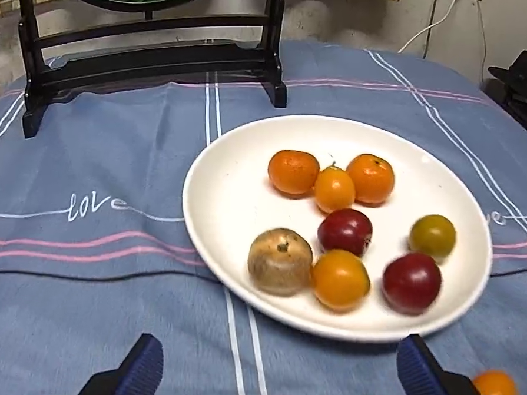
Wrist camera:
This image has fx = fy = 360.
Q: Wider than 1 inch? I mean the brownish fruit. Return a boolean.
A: True
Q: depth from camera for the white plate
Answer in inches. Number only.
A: 12.3
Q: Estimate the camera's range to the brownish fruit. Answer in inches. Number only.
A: 8.9
